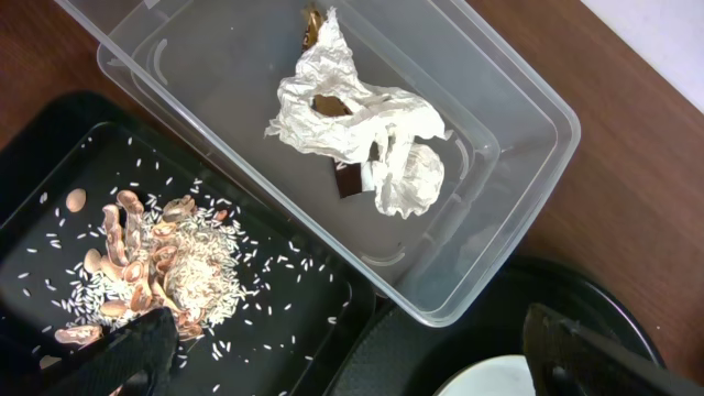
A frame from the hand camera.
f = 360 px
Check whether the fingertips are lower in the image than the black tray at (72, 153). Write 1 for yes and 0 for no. 1
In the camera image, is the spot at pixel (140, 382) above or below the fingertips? below
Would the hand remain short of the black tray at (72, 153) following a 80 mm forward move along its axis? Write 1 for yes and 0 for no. 1
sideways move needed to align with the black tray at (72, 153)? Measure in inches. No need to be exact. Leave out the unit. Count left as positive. 9
